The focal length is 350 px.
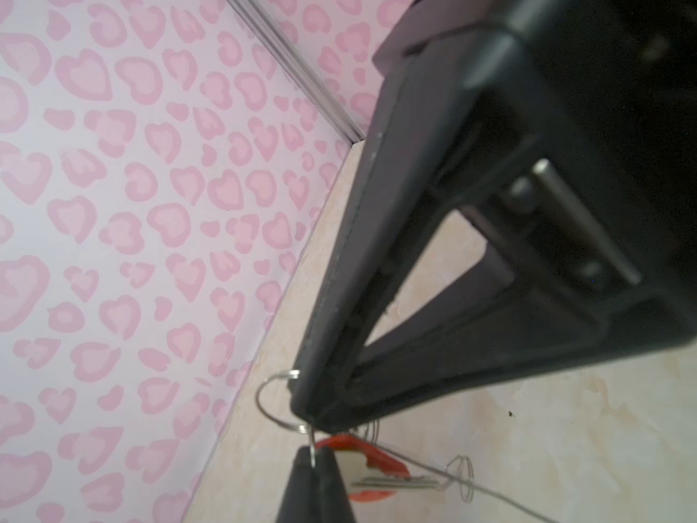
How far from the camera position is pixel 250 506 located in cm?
47.8

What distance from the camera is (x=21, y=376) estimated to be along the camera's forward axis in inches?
17.27

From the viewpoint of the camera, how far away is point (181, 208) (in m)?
0.59

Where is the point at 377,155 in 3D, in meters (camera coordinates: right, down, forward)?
(0.005, -0.019, 0.071)

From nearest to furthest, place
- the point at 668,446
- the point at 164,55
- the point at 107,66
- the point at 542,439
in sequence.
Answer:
the point at 668,446
the point at 542,439
the point at 107,66
the point at 164,55

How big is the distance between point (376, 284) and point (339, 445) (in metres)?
0.06

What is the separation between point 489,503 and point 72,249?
0.59 metres

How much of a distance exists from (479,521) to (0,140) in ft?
2.26

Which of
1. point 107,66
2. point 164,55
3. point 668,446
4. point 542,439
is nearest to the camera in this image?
point 668,446

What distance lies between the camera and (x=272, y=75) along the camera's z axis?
0.72m

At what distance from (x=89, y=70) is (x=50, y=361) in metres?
0.41

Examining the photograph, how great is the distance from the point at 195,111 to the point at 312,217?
305 mm

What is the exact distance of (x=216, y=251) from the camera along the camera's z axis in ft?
2.07

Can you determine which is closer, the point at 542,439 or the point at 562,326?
the point at 562,326

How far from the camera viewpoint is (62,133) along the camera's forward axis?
1.563ft

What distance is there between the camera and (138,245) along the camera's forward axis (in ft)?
1.78

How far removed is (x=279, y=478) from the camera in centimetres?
47.0

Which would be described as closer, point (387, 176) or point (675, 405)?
point (387, 176)

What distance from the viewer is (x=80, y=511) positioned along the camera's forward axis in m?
0.48

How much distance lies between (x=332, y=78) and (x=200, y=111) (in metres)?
0.30

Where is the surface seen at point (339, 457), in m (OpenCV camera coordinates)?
(-0.003, 0.054, 0.105)

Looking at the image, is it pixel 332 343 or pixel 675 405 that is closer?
pixel 332 343

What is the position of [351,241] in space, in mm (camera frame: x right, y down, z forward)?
(0, -4, 72)
